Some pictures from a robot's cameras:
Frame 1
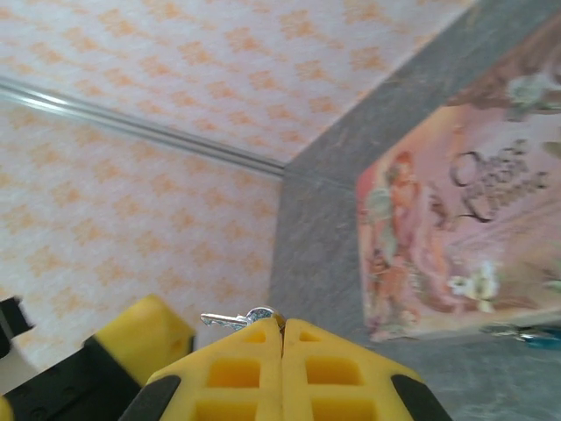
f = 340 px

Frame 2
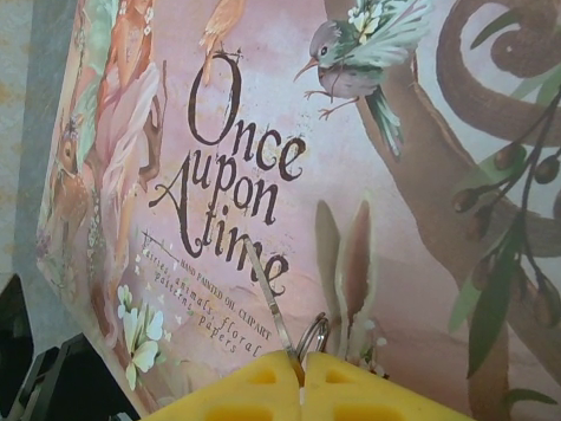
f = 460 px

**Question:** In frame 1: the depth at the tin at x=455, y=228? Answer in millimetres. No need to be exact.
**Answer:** 250 millimeters

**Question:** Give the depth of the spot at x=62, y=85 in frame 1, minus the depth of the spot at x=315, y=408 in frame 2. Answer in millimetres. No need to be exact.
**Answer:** 633 millimeters

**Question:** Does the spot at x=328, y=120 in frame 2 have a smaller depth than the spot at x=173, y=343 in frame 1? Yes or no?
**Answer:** Yes

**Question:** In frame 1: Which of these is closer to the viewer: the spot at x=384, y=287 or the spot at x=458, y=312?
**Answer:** The spot at x=458, y=312

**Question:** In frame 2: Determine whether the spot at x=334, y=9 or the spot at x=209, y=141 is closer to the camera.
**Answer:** The spot at x=334, y=9

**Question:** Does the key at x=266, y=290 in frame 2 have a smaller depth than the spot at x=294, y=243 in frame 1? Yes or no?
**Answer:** Yes

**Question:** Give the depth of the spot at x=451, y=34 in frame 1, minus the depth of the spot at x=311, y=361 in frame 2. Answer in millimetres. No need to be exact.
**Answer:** 338 millimeters

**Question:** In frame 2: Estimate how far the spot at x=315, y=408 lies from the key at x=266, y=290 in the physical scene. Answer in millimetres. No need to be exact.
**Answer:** 49 millimeters

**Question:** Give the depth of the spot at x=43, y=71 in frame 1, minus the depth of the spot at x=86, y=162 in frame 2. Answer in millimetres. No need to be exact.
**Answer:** 461 millimeters

